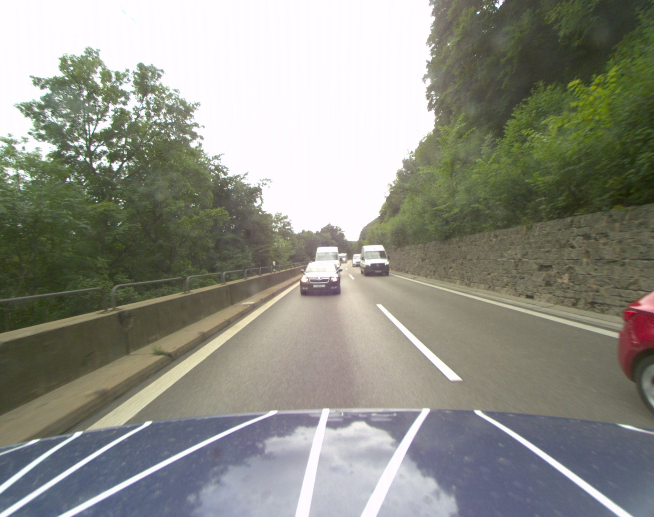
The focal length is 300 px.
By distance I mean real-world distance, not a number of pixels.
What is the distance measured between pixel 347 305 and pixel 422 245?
13459 millimetres

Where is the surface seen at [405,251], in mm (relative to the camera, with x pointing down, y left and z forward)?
(-650, -7204, 27427)

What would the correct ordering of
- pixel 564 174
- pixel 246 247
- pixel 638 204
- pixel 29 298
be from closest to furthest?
pixel 638 204 < pixel 564 174 < pixel 29 298 < pixel 246 247

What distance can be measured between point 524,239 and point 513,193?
5.67ft

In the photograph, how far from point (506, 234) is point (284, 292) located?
1024 centimetres

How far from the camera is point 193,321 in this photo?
22.7ft

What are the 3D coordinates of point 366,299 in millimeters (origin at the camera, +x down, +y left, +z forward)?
(1636, -1584, 11817)

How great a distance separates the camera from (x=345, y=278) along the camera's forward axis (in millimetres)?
23635

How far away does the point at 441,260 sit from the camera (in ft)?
56.7

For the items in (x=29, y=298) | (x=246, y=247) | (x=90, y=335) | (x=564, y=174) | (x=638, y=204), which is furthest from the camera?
(x=246, y=247)

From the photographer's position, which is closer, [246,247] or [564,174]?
[564,174]

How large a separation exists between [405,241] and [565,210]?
19405mm

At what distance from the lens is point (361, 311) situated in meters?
9.32

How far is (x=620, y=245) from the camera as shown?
6603mm

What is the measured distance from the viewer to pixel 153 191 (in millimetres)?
13655

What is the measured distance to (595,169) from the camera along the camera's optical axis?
26.0ft

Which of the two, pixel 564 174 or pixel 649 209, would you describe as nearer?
pixel 649 209

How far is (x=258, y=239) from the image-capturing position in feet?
126

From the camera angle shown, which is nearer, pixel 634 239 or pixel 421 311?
pixel 634 239

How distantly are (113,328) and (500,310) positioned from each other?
9.34 metres

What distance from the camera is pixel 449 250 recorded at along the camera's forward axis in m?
16.4

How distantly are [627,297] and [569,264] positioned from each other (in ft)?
20.1

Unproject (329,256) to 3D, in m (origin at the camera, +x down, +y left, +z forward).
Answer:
(-0.12, -0.18, 26.22)
